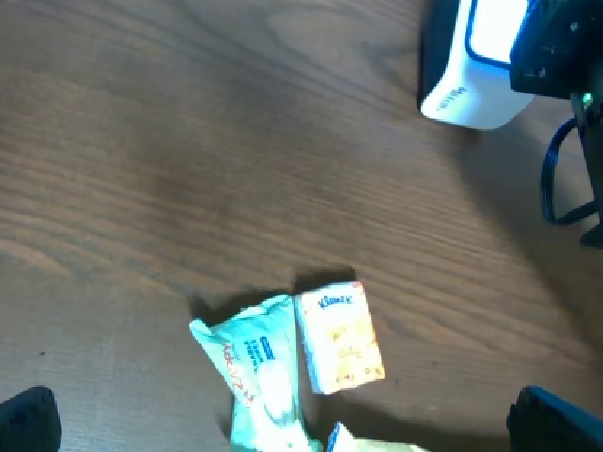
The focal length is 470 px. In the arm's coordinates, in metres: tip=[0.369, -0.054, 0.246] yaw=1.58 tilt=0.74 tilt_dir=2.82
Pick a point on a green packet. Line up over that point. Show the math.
Green packet: pixel (249, 343)
Going straight down, the gripper lands at: (173, 376)
Gap right in the picture ≈ 0.045 m
Gap up in the picture ≈ 0.023 m
Picture right, in the arm's axes = (cos(yaw), sin(yaw)) = (cos(1.58), sin(1.58)) = (-0.009, 1.000)
Picture up, in the arm's axes = (-sin(yaw), cos(yaw)) = (-1.000, -0.009)
Move = gap right × picture right + gap up × picture up = 0.045 × (-0.009, 1.000) + 0.023 × (-1.000, -0.009) = (-0.023, 0.045) m
Target = tip + move = (0.369, -0.054) + (-0.023, 0.045) = (0.346, -0.009) m
Length of the move = √((-0.023)² + 0.045²) = 0.051 m
Lined up before moving (within 0.02 m)? 0.051 ≥ 0.02, so no
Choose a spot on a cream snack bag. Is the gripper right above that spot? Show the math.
Cream snack bag: pixel (339, 335)
Going straight down, the gripper lands at: (173, 376)
Gap right in the picture ≈ 0.111 m
Gap up in the picture ≈ 0.030 m
Picture right, in the arm's axes = (cos(yaw), sin(yaw)) = (cos(1.58), sin(1.58)) = (-0.009, 1.000)
Picture up, in the arm's axes = (-sin(yaw), cos(yaw)) = (-1.000, -0.009)
Move = gap right × picture right + gap up × picture up = 0.111 × (-0.009, 1.000) + 0.030 × (-1.000, -0.009) = (-0.031, 0.111) m
Target = tip + move = (0.369, -0.054) + (-0.031, 0.111) = (0.338, 0.057) m
Length of the move = √((-0.031)² + 0.111²) = 0.115 m
Lined up (within 0.02 m)? 0.115 ≥ 0.02, so no
